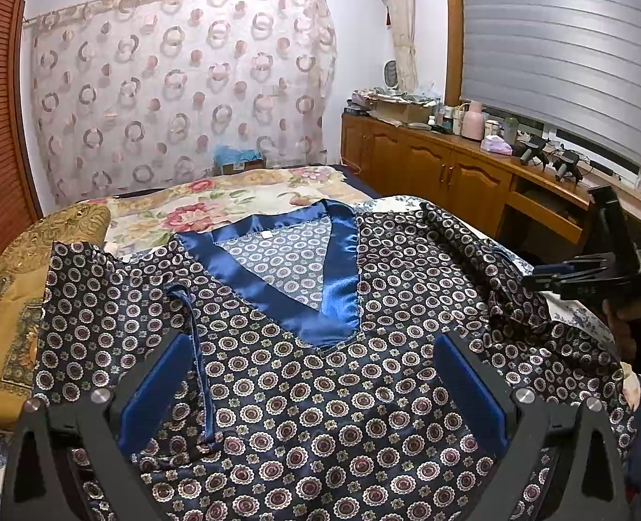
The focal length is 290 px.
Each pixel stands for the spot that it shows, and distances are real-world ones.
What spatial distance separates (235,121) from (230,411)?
205.5 centimetres

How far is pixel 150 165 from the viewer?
1.70m

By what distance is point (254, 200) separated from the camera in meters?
1.18

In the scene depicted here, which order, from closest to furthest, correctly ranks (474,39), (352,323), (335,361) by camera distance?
(335,361) → (352,323) → (474,39)

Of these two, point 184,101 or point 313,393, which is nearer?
point 313,393

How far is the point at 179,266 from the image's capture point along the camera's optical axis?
0.30m

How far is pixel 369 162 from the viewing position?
202.1 cm

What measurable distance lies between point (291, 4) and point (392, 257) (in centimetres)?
217.2

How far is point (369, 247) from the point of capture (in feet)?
1.17

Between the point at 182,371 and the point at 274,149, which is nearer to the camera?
the point at 182,371

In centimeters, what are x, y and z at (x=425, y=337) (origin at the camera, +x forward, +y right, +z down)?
(24.4, 9.4, 7.0)

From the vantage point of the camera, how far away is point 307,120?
2026 millimetres

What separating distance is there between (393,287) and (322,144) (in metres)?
2.11

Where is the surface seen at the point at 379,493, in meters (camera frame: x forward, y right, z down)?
(0.134, 0.038, 0.146)

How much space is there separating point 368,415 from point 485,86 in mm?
2018

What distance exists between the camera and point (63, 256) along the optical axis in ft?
0.67

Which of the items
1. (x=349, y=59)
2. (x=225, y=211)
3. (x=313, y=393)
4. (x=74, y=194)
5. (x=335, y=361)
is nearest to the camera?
(x=313, y=393)

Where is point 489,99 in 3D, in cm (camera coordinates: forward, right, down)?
(141.7, 109.4, -102.0)

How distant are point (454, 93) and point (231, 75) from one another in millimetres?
1553

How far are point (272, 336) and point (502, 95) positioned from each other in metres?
1.93

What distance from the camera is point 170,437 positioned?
0.496 feet

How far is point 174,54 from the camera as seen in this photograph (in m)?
1.38

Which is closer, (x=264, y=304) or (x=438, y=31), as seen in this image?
(x=264, y=304)
